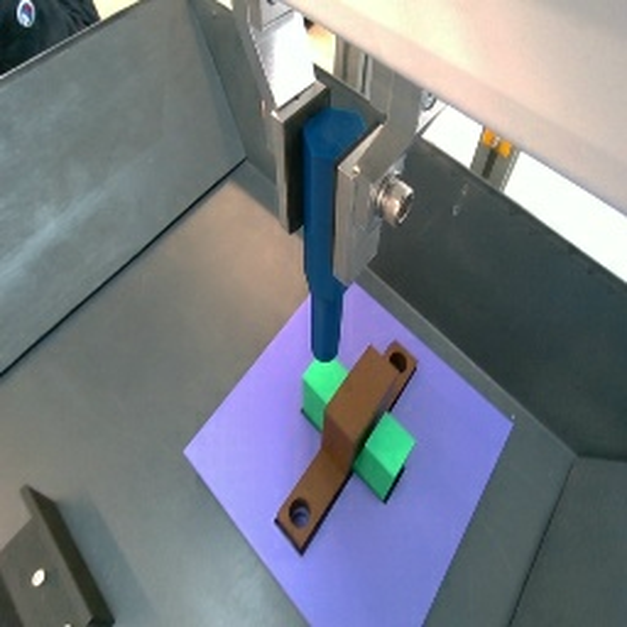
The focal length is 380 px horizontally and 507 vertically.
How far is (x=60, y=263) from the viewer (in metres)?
0.478

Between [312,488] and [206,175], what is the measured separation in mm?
393

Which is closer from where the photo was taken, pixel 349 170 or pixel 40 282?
pixel 349 170

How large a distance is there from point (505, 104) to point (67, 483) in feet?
1.551

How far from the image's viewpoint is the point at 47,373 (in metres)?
0.455

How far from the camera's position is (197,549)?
0.377 metres

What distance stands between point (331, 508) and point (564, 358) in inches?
10.49

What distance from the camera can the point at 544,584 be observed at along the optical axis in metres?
0.349

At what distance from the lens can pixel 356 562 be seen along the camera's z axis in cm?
32.5

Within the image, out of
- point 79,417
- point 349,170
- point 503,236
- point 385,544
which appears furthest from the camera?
point 79,417

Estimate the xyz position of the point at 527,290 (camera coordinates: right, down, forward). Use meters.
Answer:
(0.230, -0.018, 0.394)

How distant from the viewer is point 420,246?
0.461m

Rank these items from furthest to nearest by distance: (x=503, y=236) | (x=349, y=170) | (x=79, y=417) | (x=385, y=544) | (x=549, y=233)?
(x=79, y=417) > (x=503, y=236) > (x=549, y=233) > (x=385, y=544) > (x=349, y=170)

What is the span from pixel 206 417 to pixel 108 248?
0.745 ft

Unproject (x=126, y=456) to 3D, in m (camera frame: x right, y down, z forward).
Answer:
(-0.197, 0.118, 0.414)

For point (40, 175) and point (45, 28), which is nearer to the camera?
point (40, 175)

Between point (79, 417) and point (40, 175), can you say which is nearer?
point (79, 417)

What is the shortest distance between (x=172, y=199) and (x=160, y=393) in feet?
0.722

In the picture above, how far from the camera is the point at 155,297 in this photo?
501 mm

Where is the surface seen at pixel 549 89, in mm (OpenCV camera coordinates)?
(37, -26, 58)

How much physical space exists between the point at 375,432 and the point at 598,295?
0.234 m

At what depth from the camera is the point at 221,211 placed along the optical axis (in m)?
0.565

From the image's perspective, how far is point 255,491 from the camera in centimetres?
34.8
